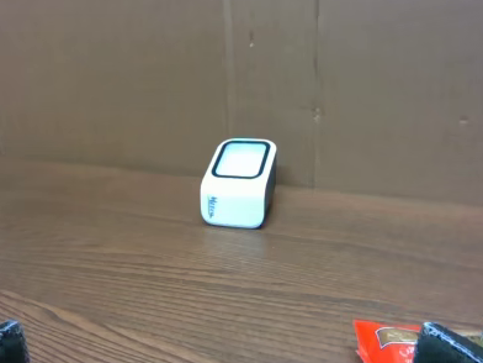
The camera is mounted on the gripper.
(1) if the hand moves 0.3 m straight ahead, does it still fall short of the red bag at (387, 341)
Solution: no
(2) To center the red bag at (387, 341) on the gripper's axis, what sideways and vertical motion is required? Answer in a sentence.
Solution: The gripper should go 0.122 m right and 0.144 m down.
